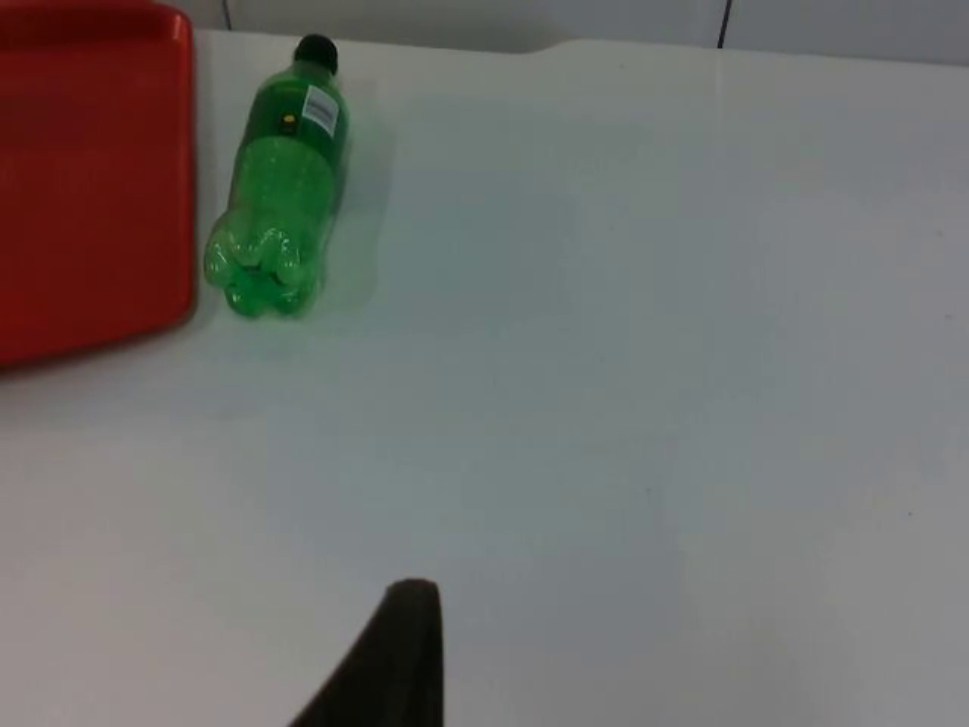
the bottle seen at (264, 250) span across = 6.1 centimetres.
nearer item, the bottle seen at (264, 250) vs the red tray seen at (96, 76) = The bottle.
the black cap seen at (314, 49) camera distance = 63.1 centimetres.
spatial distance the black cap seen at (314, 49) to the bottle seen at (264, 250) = 21.1 centimetres.
